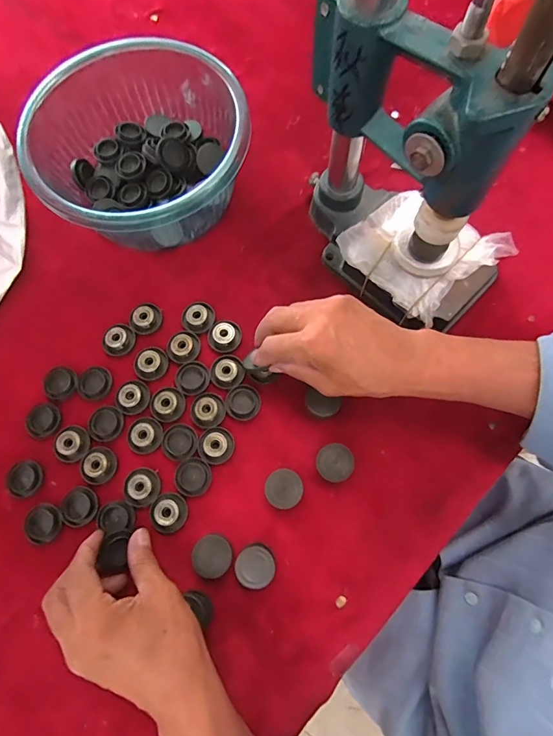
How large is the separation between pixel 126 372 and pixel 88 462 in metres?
0.090

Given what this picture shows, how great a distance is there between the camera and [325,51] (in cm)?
29.5

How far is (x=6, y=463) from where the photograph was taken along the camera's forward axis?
388mm

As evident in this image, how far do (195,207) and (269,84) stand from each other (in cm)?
24.6

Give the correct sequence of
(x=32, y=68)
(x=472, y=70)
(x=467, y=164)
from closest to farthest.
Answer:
(x=472, y=70) < (x=467, y=164) < (x=32, y=68)

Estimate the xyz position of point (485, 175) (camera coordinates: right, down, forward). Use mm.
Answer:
(141, -130, 275)

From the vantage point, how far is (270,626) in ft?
1.103

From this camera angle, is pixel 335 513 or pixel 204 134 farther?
pixel 204 134

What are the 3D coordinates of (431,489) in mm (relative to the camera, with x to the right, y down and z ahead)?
(138, 108, 364)

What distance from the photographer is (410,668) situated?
41.0 cm

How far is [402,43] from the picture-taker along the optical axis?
24.5cm

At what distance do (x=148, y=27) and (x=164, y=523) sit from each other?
619 millimetres

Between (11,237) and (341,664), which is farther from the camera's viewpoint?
(11,237)

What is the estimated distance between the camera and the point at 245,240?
1.459 ft

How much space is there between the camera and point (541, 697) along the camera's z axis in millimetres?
274

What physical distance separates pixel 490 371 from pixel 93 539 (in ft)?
1.121

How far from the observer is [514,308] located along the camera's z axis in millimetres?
407

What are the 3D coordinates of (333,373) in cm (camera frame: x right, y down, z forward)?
(4.4, 0.4, 31.6)

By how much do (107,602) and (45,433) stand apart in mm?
179

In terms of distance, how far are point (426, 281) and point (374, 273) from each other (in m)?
0.048

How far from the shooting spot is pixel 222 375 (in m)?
0.388

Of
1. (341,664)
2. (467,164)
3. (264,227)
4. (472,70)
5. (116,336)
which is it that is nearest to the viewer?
(472,70)

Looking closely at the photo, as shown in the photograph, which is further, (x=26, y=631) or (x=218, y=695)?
(x=26, y=631)
